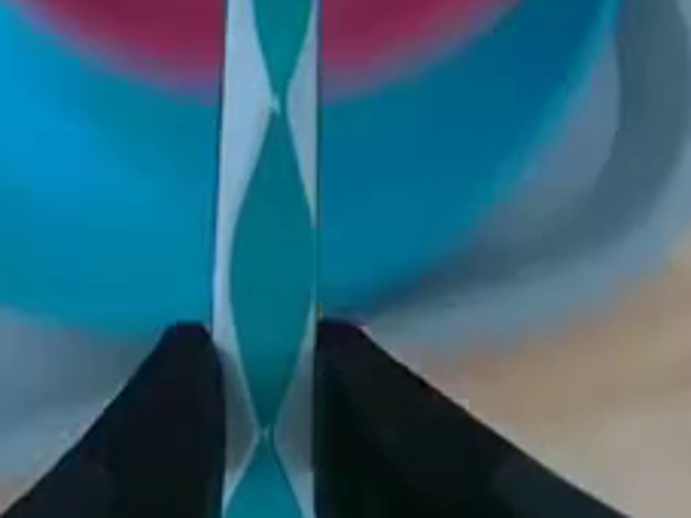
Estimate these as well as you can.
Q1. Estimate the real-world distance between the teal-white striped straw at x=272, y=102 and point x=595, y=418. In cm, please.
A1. 21 centimeters

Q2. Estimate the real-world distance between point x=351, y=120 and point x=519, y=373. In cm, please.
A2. 8 centimeters

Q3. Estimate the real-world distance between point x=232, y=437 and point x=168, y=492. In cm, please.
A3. 3 centimeters

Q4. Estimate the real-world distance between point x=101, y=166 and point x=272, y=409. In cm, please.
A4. 18 centimeters

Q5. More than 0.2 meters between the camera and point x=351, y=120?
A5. Yep

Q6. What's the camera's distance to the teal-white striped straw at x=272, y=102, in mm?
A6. 101 millimeters

